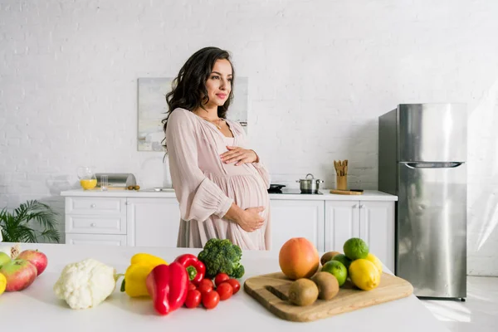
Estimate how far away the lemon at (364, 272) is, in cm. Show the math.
Endpoints: (364, 258), (364, 290)
Actual span ≈ 8.1 cm
Span in pixels = 290 - 258 = 32 px
Focal length ≈ 400 px
Depth = focal length * actual span / span in pixels = 400 * 8.1 / 32 = 101.2 cm
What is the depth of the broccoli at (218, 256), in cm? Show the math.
Endpoints: (197, 257), (241, 257)
Actual span ≈ 12.2 cm
Span in pixels = 241 - 197 = 44 px
Depth = focal length * actual span / span in pixels = 400 * 12.2 / 44 = 110.9 cm
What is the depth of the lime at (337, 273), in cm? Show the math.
Endpoints: (325, 262), (346, 280)
Actual span ≈ 6.9 cm
Span in pixels = sqrt((346 - 325)^2 + (280 - 262)^2) = 28 px
Depth = focal length * actual span / span in pixels = 400 * 6.9 / 28 = 98.6 cm
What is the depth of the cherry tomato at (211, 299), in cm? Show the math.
Endpoints: (210, 290), (210, 309)
Actual span ≈ 4.5 cm
Span in pixels = 309 - 290 = 19 px
Depth = focal length * actual span / span in pixels = 400 * 4.5 / 19 = 94.7 cm
